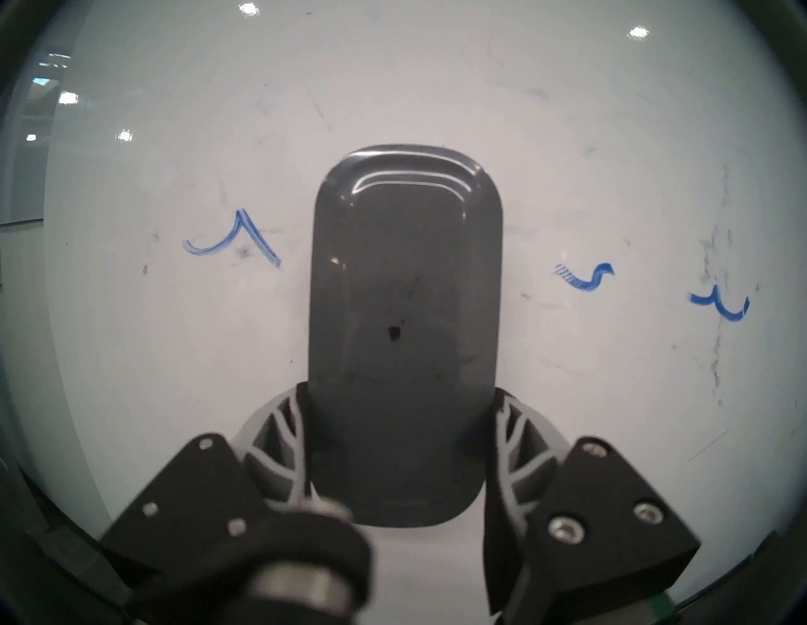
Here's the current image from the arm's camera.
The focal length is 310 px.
1. Measure the width of the dark grey oblong plastic eraser from the image.
2.4 inches
2. What's the depth of the dark grey oblong plastic eraser in this frame?
3.6 inches
